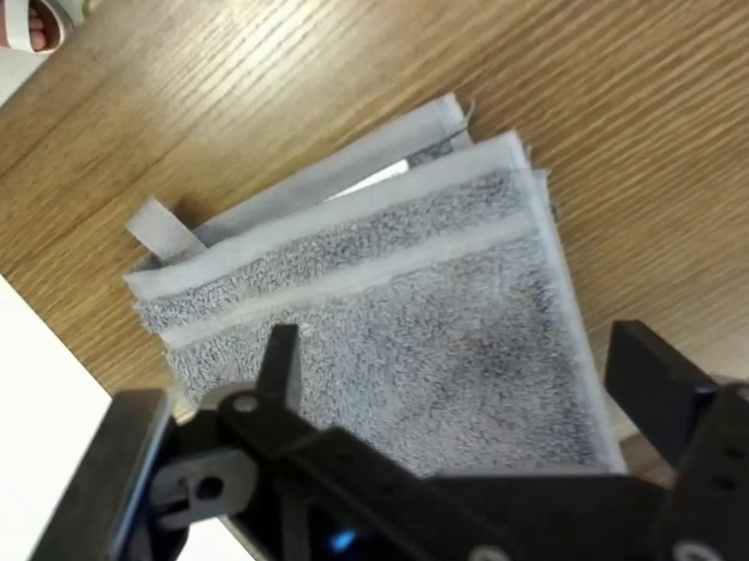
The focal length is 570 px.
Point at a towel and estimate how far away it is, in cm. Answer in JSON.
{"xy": [407, 374], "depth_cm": 27.8}
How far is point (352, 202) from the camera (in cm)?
25.0
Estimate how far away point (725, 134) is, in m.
0.23
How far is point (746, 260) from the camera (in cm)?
25.2
